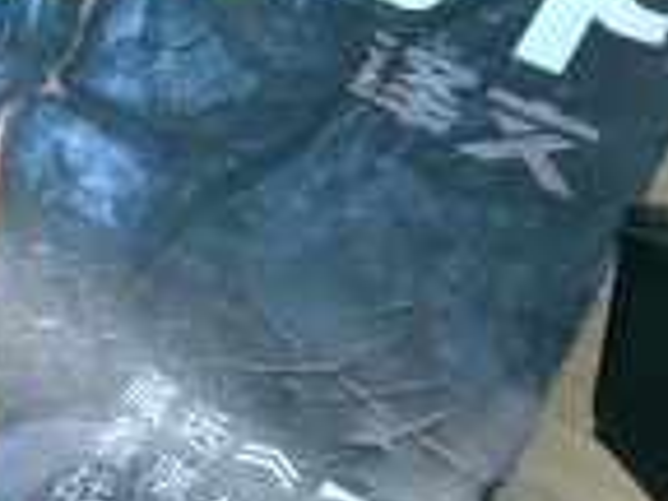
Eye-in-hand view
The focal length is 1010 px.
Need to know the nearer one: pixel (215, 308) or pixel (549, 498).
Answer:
Pixel (215, 308).
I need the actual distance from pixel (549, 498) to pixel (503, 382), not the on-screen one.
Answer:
~3.5 cm.
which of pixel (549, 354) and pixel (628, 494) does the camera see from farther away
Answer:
Pixel (628, 494).
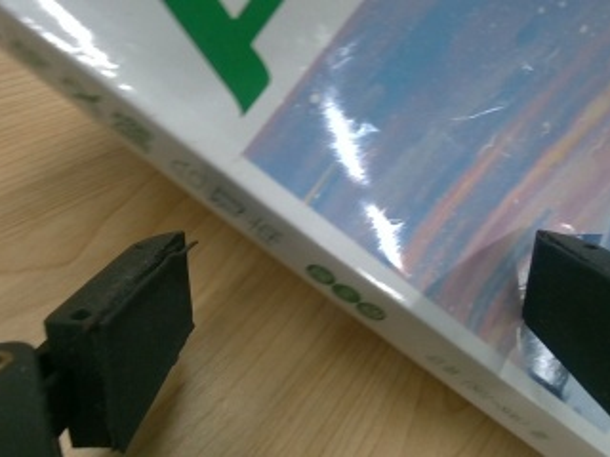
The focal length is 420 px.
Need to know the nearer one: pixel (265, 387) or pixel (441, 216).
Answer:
Pixel (441, 216).
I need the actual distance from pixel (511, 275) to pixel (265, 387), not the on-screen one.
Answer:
~7.5 cm.
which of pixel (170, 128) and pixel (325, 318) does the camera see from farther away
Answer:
Pixel (325, 318).
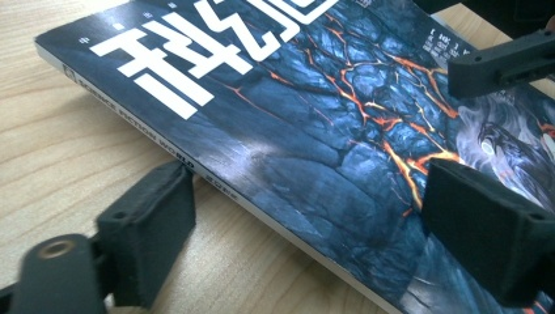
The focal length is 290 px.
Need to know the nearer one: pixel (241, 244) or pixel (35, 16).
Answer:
Pixel (241, 244).
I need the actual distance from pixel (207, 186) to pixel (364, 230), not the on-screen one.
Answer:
~6.0 cm.
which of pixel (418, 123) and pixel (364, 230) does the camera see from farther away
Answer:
Pixel (418, 123).
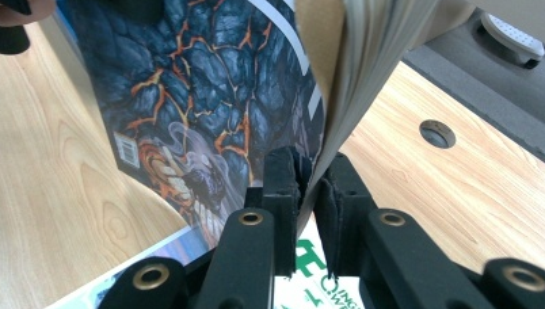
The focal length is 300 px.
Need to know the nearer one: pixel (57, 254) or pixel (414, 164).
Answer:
Pixel (57, 254).
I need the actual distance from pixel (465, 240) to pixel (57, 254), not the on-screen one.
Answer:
~39.4 cm.
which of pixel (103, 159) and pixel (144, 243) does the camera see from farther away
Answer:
Pixel (103, 159).
